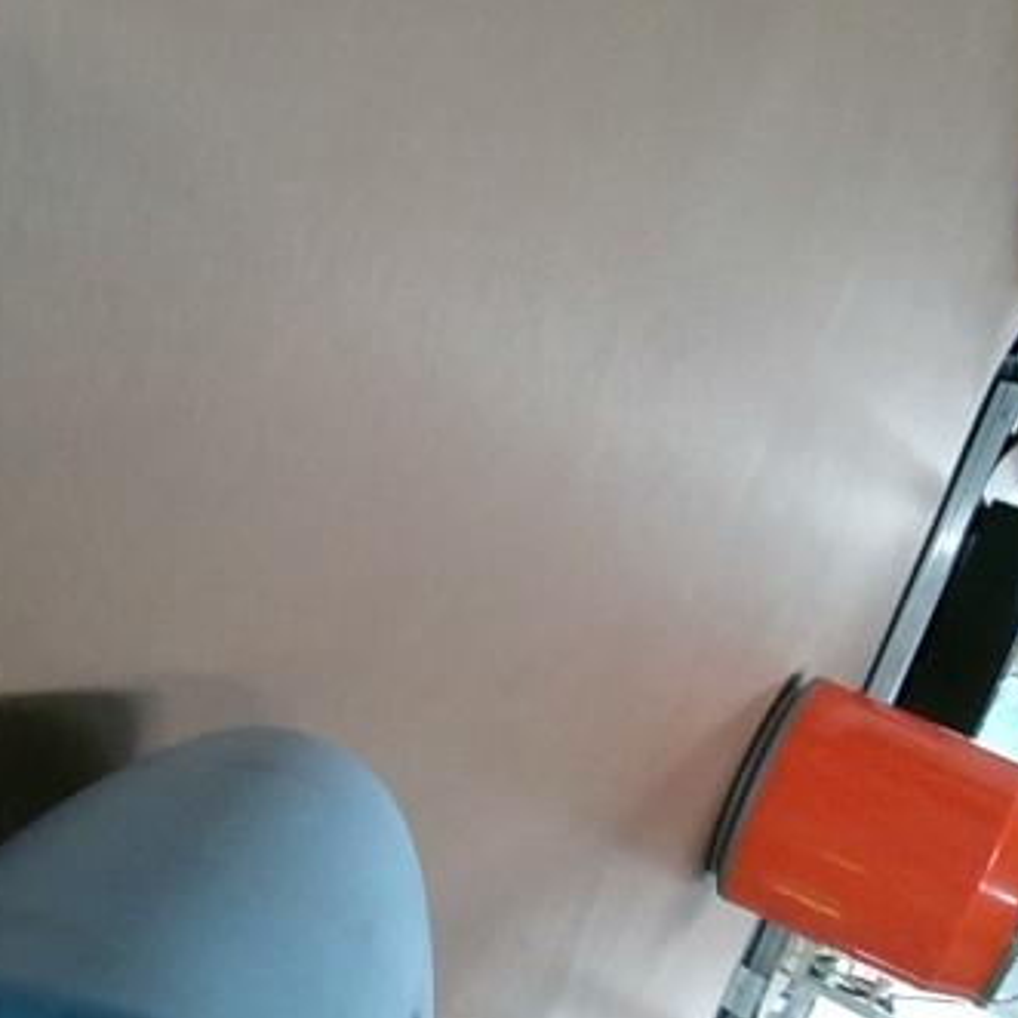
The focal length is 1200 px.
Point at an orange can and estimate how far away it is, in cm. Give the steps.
Position in the image: (878, 835)
Opposite edges: (840, 949), (939, 727)
Size in the image = √((939 − 840)² + (949 − 727)²) = 243 px
Physical size ≈ 16.3 cm
Distance = focal length × physical size / size in the image = 1200 × 16.3 / 243 = 80.5 cm
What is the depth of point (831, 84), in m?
0.398
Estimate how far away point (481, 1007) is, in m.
0.478
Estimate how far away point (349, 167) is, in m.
0.197
